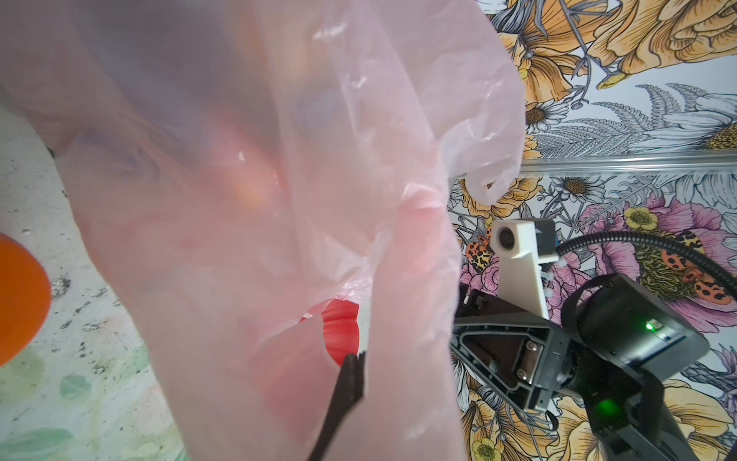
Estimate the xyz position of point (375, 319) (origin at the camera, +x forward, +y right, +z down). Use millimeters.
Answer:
(73, 5, 26)

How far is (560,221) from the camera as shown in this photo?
0.74m

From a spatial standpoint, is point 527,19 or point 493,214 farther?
point 493,214

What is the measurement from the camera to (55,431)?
0.18 m

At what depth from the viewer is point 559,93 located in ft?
1.81

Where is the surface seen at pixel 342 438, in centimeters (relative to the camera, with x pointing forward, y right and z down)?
(6.0, -0.4, 4.7)

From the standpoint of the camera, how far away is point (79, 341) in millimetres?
186

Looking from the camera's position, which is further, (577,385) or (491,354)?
(577,385)

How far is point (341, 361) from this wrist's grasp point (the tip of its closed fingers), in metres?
0.31

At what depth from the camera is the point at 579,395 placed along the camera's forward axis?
255 millimetres

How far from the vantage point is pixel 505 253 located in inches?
9.65

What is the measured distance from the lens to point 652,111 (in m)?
0.55

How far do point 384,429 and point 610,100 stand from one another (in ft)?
2.53

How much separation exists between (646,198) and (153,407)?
3.417 ft

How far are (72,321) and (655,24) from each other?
79.0cm

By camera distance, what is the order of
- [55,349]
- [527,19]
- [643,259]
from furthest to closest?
[643,259], [527,19], [55,349]

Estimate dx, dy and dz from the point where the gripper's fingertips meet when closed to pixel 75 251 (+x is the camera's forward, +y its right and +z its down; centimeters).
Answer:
(8.8, -19.9, -3.1)

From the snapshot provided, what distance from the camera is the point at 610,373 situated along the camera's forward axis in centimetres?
24.9

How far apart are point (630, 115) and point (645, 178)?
21.8 centimetres

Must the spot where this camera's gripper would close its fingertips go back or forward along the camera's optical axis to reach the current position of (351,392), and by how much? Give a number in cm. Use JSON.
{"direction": "back", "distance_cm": 2.1}

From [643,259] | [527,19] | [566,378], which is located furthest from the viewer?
[643,259]

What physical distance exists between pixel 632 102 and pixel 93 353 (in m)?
0.91

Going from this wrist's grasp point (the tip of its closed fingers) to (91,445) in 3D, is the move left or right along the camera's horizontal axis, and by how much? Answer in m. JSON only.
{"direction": "left", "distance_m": 0.201}

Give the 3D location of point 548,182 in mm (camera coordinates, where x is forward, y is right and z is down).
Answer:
(779, 571, -111)

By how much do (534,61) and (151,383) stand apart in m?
0.72

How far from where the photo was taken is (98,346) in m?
0.20
